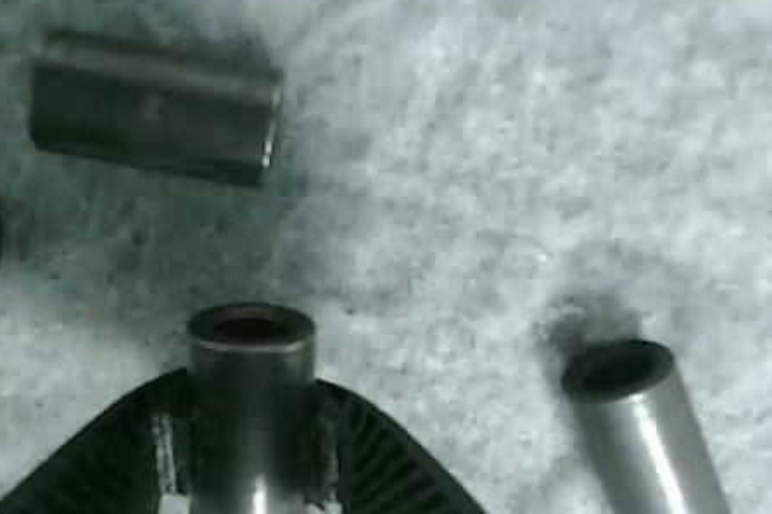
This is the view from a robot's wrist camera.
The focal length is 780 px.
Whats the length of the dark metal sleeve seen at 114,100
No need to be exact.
3 cm.

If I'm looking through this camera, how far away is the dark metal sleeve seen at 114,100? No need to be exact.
11 cm.

